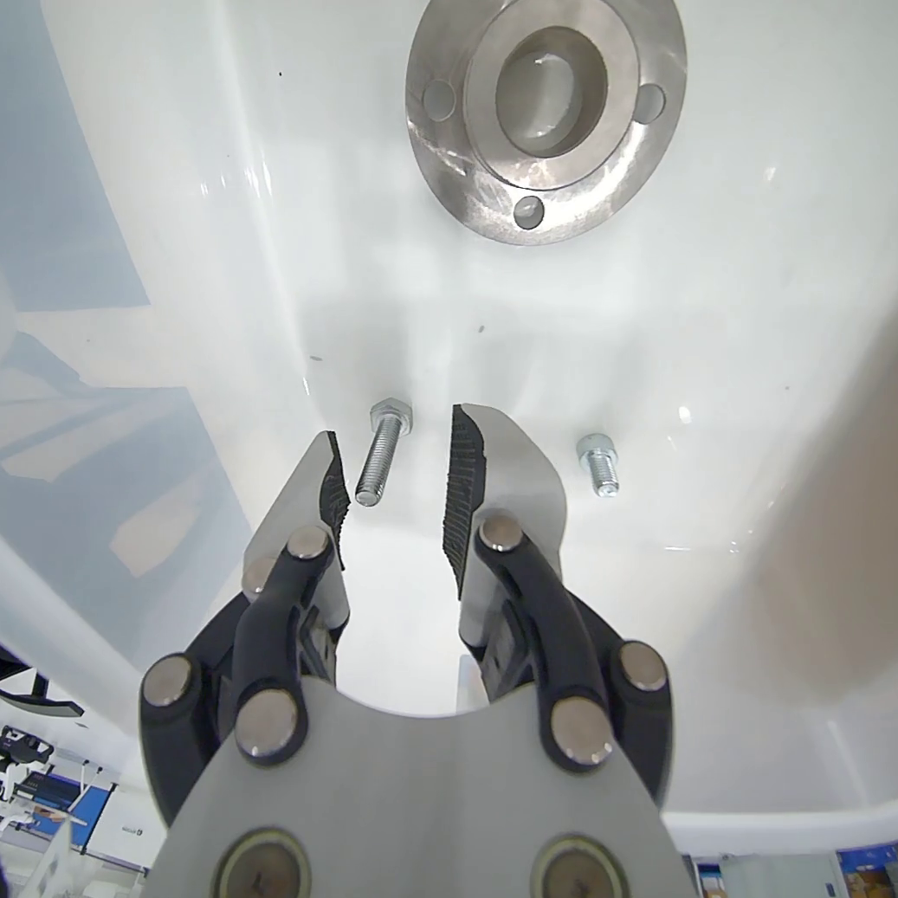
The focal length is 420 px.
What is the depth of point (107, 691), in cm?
7.3
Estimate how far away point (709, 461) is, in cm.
14.1
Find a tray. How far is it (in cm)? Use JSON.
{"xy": [763, 390], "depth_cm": 12.1}
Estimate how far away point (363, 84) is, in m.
0.090
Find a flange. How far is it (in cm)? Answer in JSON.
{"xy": [451, 129], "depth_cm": 8.3}
